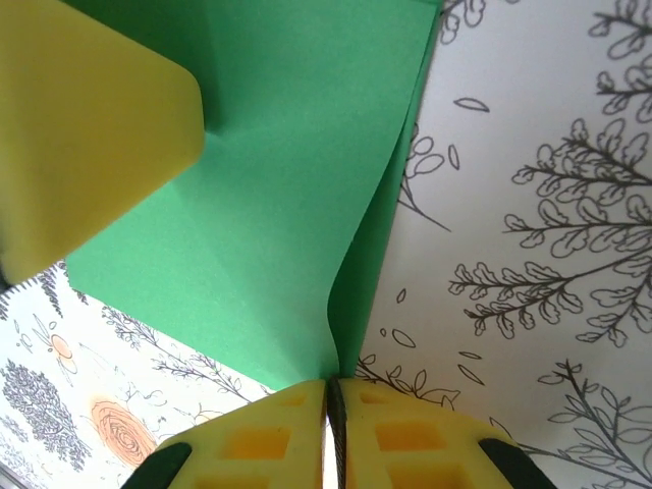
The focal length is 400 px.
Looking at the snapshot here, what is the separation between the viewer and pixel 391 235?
7.2 centimetres

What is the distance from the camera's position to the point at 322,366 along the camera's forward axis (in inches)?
3.58

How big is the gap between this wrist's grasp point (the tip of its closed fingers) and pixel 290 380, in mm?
12

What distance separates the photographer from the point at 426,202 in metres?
0.067

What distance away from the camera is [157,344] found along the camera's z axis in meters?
0.118

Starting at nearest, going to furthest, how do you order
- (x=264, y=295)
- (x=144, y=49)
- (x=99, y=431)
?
(x=144, y=49) < (x=264, y=295) < (x=99, y=431)

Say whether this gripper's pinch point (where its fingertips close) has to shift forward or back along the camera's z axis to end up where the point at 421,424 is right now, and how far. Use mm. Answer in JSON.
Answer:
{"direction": "back", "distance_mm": 23}

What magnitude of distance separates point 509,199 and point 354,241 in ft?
0.091

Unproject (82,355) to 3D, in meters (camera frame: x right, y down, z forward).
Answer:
(-0.089, 0.040, 0.142)

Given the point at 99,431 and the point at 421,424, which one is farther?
the point at 99,431

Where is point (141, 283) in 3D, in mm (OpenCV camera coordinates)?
(-51, 11, 107)

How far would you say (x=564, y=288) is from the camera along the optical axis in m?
0.062

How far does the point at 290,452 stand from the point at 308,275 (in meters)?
0.034

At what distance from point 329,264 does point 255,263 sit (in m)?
0.018

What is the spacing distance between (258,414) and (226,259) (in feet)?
0.113

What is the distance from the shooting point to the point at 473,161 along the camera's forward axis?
61 mm

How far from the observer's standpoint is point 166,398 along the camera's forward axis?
12.8 centimetres

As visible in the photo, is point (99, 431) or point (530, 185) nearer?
point (530, 185)

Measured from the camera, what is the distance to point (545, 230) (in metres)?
0.060

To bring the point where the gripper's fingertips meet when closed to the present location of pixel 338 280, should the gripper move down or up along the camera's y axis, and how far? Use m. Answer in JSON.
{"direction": "up", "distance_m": 0.028}

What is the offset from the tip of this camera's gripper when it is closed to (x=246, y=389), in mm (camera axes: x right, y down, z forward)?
(-24, 4, 14)

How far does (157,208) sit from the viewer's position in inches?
3.67

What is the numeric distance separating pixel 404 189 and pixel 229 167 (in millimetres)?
35

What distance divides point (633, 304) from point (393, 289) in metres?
0.037

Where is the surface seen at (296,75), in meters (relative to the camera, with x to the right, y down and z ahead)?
(-0.005, -0.028, 0.066)

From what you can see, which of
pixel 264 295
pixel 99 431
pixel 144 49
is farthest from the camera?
pixel 99 431

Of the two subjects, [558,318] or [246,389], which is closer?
[558,318]
